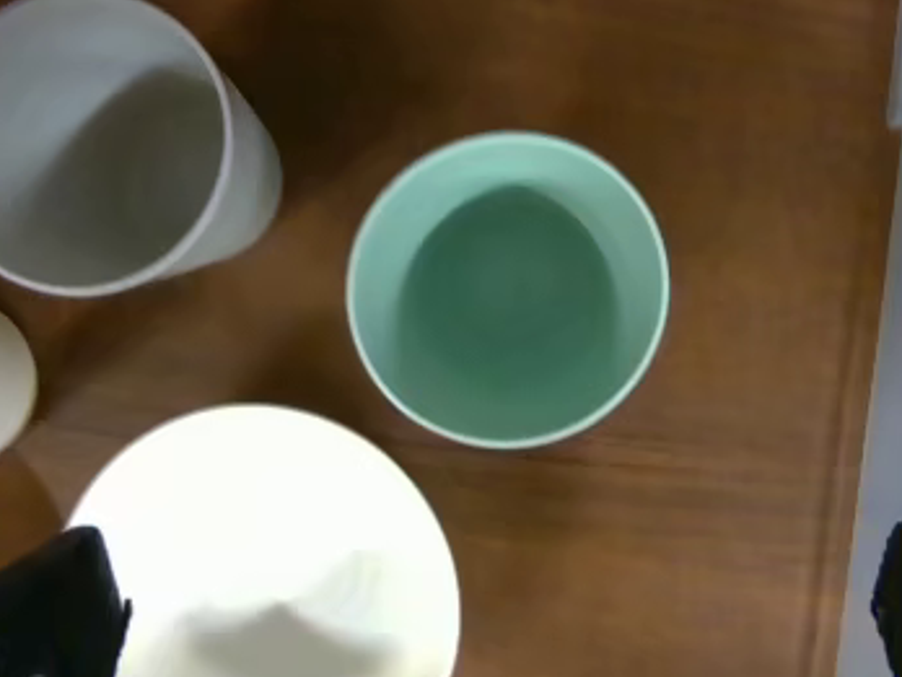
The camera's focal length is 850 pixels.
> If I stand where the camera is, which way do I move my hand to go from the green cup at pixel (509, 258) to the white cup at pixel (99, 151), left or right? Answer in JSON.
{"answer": "left"}
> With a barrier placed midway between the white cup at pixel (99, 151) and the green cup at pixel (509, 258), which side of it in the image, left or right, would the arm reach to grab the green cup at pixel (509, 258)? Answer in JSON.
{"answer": "right"}
